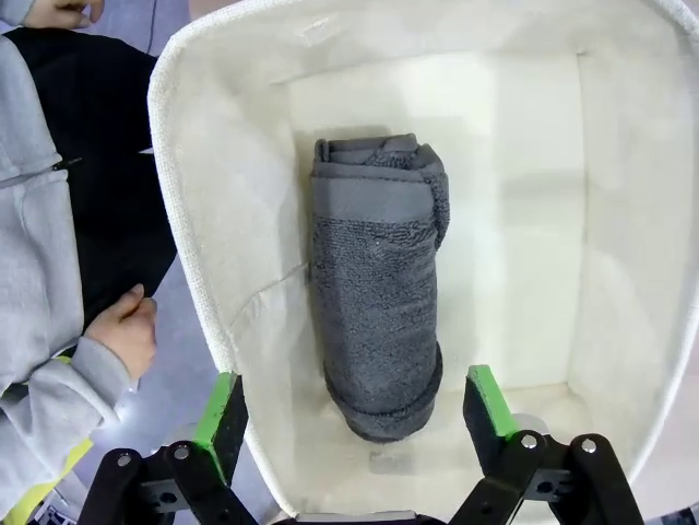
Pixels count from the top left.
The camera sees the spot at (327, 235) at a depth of 0.211 meters.
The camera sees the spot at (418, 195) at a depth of 0.194 meters.
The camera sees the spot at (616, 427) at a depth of 0.196 meters.
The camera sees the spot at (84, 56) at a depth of 0.310 meters.
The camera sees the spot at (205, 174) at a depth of 0.167 meters.
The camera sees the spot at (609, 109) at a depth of 0.185 meters.
